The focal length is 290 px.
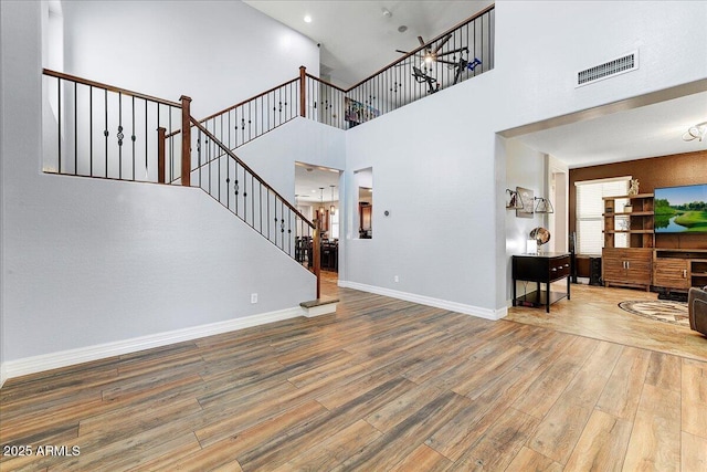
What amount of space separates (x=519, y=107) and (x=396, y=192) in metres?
2.32

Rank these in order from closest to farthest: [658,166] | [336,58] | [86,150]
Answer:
[86,150] → [658,166] → [336,58]

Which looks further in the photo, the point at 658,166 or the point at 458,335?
the point at 658,166

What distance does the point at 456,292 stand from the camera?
14.8 feet

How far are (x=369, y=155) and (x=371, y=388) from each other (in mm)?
4614

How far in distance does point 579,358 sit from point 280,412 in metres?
2.89

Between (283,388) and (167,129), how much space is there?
5177 millimetres

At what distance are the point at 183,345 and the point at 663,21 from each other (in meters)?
5.80

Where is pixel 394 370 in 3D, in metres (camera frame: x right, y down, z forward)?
(0.37, 1.22, 2.62)

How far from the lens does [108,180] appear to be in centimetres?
291

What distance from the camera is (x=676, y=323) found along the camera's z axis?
3.95m

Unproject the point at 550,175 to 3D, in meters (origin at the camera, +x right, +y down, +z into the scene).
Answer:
(4.16, -1.28, 6.12)

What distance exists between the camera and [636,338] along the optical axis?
3391 mm

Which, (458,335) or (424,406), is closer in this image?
(424,406)

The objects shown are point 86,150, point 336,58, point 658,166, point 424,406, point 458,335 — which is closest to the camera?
point 424,406

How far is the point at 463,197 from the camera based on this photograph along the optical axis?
14.5 feet

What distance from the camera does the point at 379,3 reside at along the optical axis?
591 cm

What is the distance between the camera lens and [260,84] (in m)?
6.44

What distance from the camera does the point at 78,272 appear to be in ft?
9.07

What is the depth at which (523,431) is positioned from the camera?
1.83 m

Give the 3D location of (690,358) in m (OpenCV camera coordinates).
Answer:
(3.34, 1.21, 2.87)

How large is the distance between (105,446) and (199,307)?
181 cm

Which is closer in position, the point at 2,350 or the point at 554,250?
the point at 2,350
